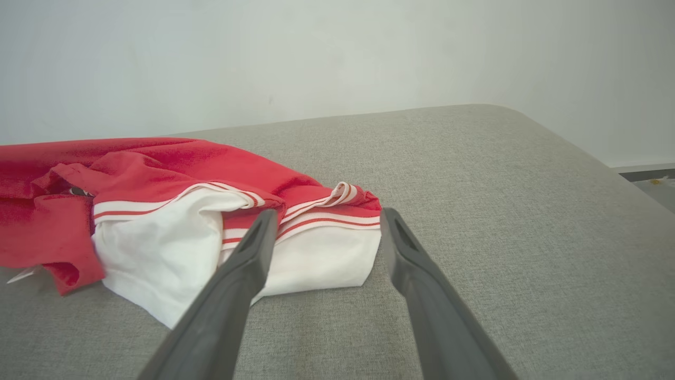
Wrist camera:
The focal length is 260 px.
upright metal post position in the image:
Not in view.
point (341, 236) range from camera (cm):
19.5
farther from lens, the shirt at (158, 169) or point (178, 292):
shirt at (158, 169)
